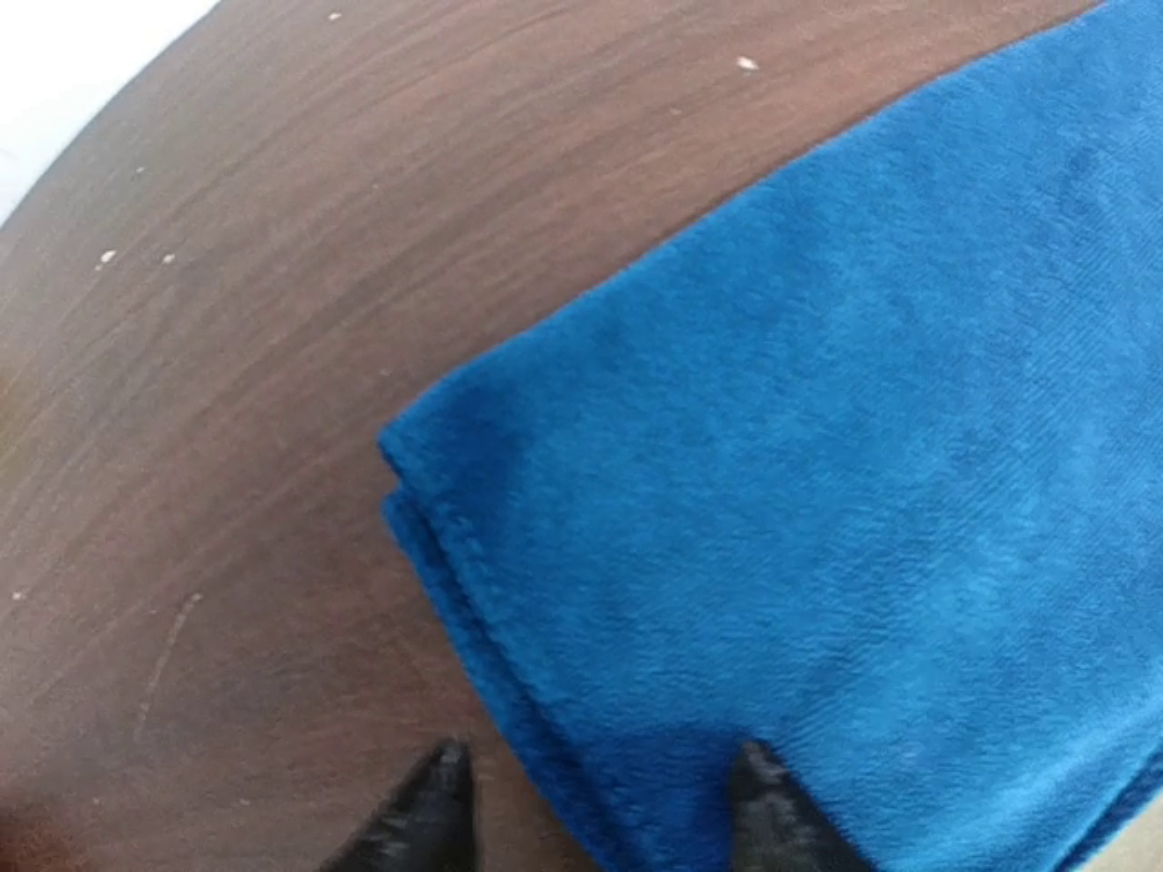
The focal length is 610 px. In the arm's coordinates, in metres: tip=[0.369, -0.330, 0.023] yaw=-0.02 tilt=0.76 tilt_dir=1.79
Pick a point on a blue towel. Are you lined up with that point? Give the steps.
Blue towel: at (813, 489)
Where the gripper would land if lowered vertically: (608, 767)
Offset right in the image ≈ 0.037 m
Offset up in the image ≈ 0.047 m
Image right, in the arm's axes = (cos(yaw), sin(yaw)) = (cos(-0.02), sin(-0.02)) = (1.000, -0.020)
Image up, in the arm's axes = (-sin(yaw), cos(yaw)) = (0.020, 1.000)
Move = offset right × image right + offset up × image up = 0.037 × (1.000, -0.020) + 0.047 × (0.020, 1.000) = (0.038, 0.046) m
New position = tip + move = (0.369, -0.330) + (0.038, 0.046) = (0.407, -0.284) m
Distance to move = √(0.038² + 0.046²) = 0.060 m
Lined up (within 0.02 m)? 0.060 ≥ 0.02, so no
